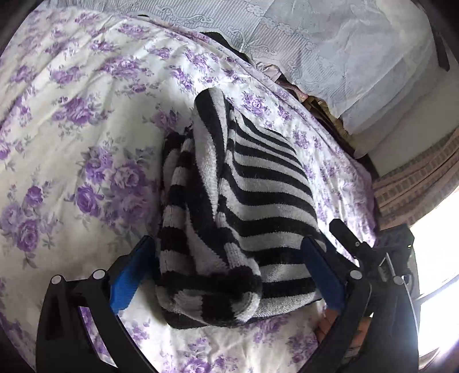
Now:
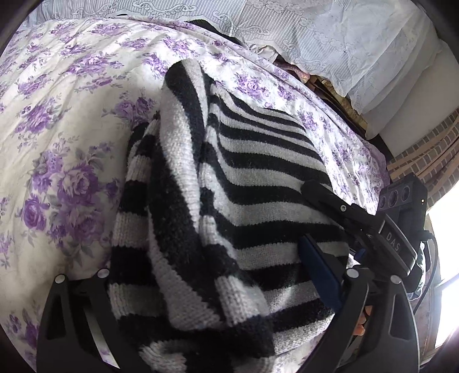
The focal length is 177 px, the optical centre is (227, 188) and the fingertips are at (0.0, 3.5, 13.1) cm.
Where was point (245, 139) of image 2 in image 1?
[252, 156]
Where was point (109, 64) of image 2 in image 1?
[141, 71]
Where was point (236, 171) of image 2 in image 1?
[245, 180]
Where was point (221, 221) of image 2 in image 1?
[232, 217]
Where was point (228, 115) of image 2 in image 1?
[239, 134]
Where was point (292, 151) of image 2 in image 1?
[286, 167]
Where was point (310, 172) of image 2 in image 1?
[299, 184]
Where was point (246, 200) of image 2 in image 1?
[251, 202]
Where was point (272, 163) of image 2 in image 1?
[272, 174]
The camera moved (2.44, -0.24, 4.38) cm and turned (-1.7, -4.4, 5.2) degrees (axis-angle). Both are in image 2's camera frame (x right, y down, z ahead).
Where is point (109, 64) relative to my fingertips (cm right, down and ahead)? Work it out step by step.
Same point in image 1: (141, 71)
Lens distortion: too large to triangulate
Depth by eye: about 13.0 cm
Right of the camera: about -13.5 cm
Down from the camera: about -14.2 cm
Offset = (right, down, depth) - fingertips = (-13.5, -14.2, 13.0) - (0.0, 3.5, 13.1) = (-13.5, -17.7, -0.1) cm
Between the fingers? no
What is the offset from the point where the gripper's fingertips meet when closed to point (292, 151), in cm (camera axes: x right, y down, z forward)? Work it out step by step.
Same point in image 1: (286, 167)
Lens distortion: small
Without the rotation = (286, 167) rotated by (1.7, 4.4, -5.2) degrees = (299, 155)
Parallax in x = 299 - 292 = 7 px, too small to triangulate
Depth by eye: about 15.4 cm
Right of the camera: about 6.0 cm
Down from the camera: about -3.5 cm
Offset = (right, down, depth) - fingertips = (6.0, -3.5, 15.4) - (0.0, 3.5, 13.1) = (6.0, -7.0, 2.3) cm
Between the fingers? no
